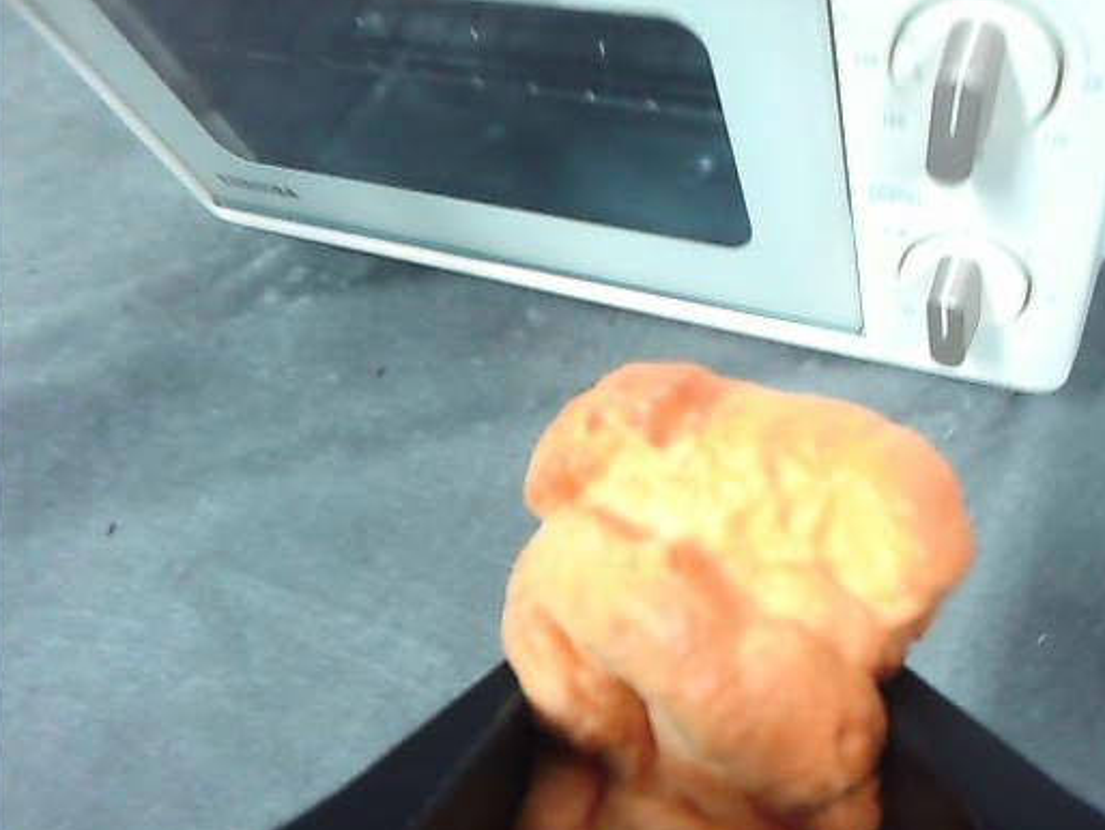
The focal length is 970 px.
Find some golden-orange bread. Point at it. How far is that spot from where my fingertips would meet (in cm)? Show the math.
Where the fingertips would meet: pixel (701, 677), depth ≈ 12.3 cm
Golden-orange bread: pixel (742, 555), depth ≈ 10.7 cm
Ahead = object depth − fingertip depth = 10.7 − 12.3 = -1.6 cm
Right of the fingertips ≈ 0.4 cm
Down from the fingertips ≈ -1.7 cm
Distance = √(ahead² + right² + down²) = √((-1.6)² + 0.4² + (-1.7)²) = 2.4 cm
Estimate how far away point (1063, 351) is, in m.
0.289
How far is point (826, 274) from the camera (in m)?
0.302
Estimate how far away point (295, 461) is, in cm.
39.5
